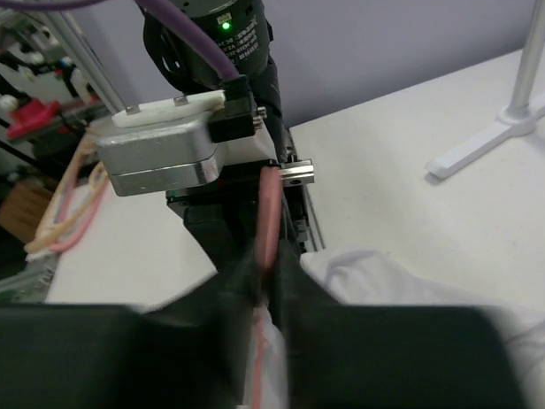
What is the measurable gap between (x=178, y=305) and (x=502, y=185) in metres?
0.565

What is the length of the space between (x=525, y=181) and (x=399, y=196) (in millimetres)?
181

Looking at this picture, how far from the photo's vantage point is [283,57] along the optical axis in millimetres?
702

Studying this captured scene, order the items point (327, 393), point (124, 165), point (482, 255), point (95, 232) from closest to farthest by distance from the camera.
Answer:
point (327, 393)
point (124, 165)
point (482, 255)
point (95, 232)

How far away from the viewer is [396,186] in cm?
56.8

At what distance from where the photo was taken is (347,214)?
563mm

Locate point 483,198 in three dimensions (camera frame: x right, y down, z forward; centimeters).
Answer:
(31.2, -0.8, 50.1)

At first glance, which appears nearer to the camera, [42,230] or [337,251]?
[337,251]

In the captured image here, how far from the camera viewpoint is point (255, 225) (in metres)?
0.181

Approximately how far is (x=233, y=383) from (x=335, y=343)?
4.0 centimetres

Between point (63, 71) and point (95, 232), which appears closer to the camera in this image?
point (95, 232)

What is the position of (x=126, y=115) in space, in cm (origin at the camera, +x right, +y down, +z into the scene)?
(-5.3, -3.2, 12.6)

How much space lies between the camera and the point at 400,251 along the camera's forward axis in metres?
0.487

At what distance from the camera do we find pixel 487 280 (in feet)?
1.385

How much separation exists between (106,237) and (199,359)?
74.0 cm

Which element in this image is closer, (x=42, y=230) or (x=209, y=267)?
(x=209, y=267)

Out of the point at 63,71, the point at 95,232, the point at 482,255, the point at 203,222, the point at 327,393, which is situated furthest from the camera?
the point at 63,71

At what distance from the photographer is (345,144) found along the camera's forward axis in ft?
2.231

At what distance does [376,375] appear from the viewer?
2.9 centimetres

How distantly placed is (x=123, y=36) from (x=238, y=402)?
0.728 meters

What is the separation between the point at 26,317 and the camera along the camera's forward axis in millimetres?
34

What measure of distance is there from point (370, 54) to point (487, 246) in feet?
1.509

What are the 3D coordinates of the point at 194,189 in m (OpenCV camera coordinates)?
(-0.040, -0.008, 0.177)
